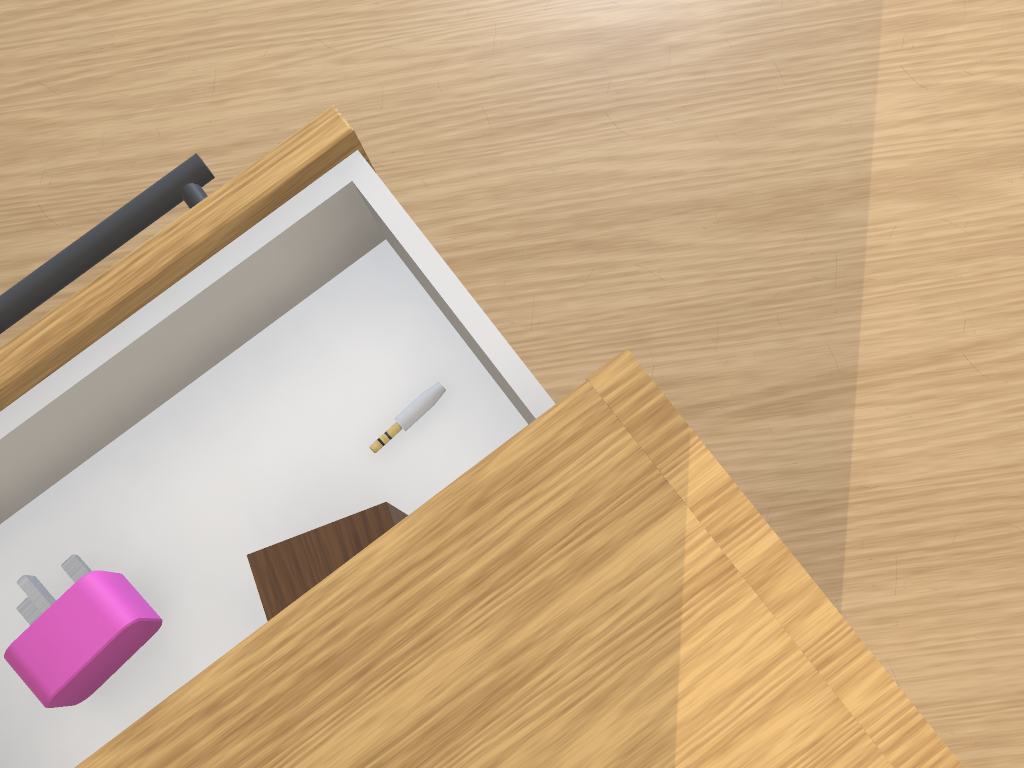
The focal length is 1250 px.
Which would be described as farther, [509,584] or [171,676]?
[171,676]

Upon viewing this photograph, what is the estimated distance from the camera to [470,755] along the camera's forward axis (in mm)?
352

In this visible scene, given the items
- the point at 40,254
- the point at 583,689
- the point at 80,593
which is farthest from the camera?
the point at 40,254

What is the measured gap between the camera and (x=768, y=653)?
350 millimetres

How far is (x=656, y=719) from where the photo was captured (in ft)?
1.146

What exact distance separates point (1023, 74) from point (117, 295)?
0.623 m

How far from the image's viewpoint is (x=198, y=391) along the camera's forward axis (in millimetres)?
479

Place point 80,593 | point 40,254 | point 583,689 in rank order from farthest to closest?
point 40,254 > point 80,593 > point 583,689

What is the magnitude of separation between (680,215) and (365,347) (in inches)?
14.67

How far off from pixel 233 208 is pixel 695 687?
0.211m

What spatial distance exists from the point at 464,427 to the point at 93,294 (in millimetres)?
140

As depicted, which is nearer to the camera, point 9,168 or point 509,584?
point 509,584

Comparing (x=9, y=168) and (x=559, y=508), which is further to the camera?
(x=9, y=168)

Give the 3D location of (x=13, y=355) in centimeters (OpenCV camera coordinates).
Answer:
(-16.2, -0.9, 40.7)

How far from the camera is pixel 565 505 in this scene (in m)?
0.364

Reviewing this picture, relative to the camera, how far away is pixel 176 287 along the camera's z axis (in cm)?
42.2

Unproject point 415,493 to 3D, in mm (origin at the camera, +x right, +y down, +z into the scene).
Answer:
(-36, 41, 463)

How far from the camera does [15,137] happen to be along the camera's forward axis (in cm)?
85.0

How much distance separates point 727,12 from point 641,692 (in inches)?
23.13

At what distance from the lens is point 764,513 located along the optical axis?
755mm

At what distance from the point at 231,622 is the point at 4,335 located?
1.461 ft

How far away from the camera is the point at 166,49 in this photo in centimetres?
85.4

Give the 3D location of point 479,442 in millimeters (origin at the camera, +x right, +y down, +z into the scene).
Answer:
(-12, 22, 465)
